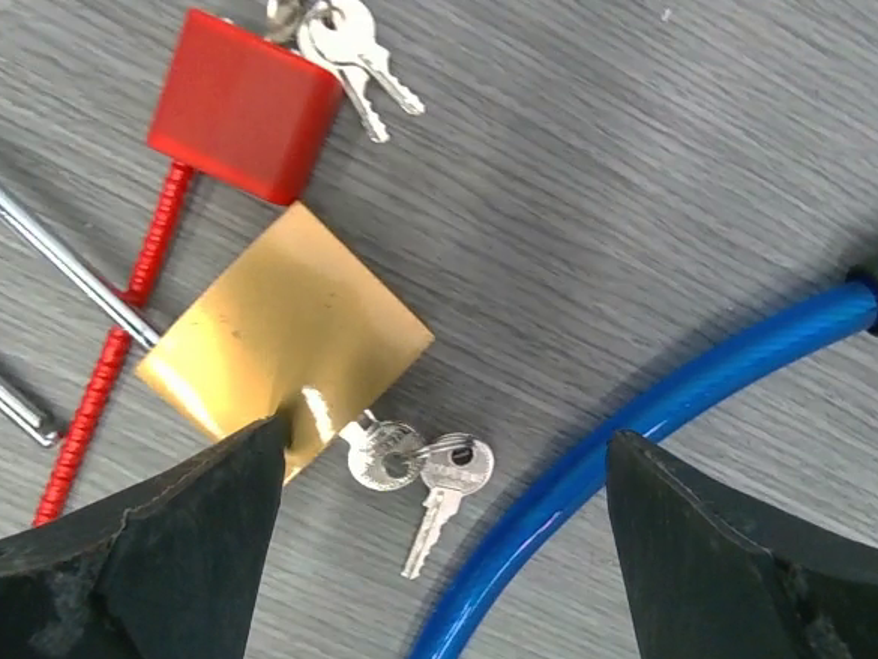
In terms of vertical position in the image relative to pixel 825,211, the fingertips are further down.
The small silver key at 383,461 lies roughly 0.025 m from the fingertips.
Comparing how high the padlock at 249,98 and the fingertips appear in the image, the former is higher.
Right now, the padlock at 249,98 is 0.083 m from the gripper tips.
